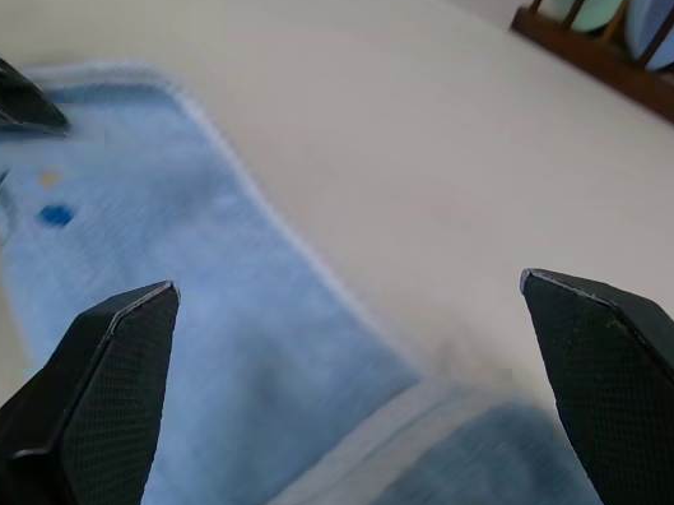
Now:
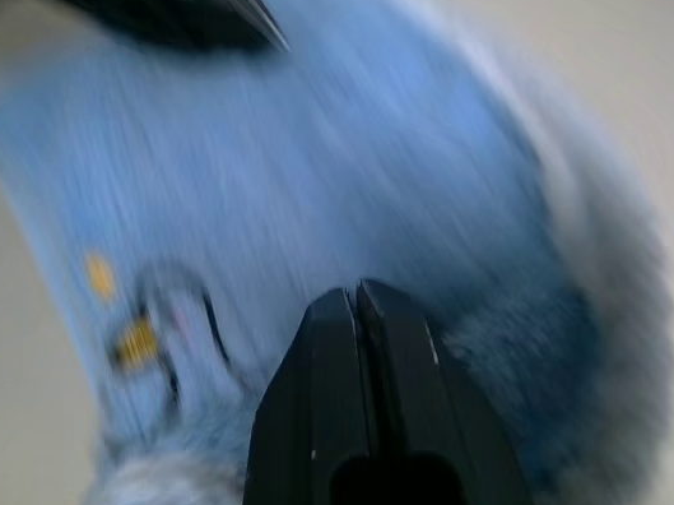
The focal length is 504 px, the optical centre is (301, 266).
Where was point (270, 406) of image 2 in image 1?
on the gripper
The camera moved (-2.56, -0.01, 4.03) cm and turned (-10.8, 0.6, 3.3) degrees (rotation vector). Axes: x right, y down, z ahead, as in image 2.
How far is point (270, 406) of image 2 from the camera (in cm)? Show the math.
Same point in image 1: it moves with the camera, so can't triangulate
Depth by eye ~ 6.7 cm
